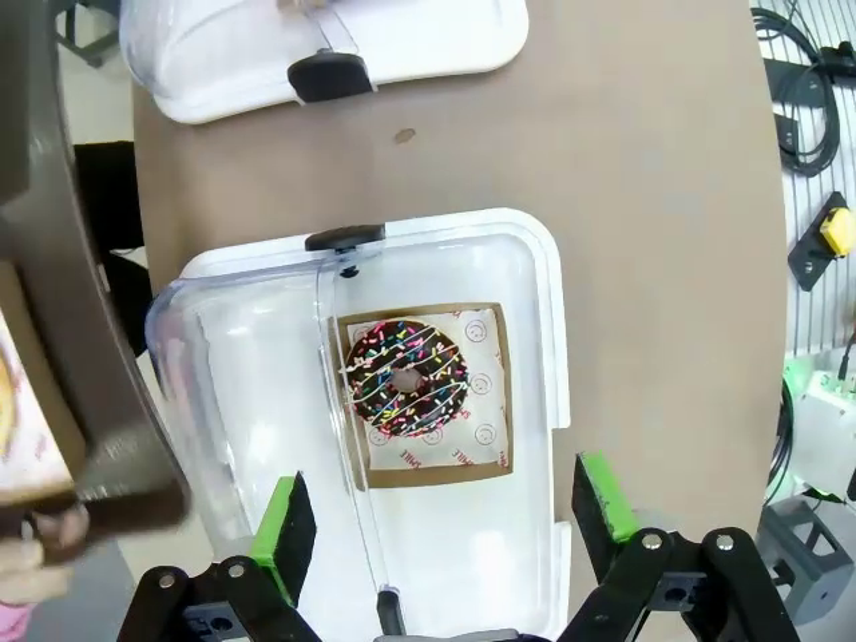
How wide is the dark chocolate donut from the gripper's point of view? Answer in mm. No need to be exact. Format: JSON
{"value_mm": 90}

Tell me the distance from the viewpoint to the dark chocolate donut. Answer in mm. No need to be exact. Format: JSON
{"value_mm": 351}

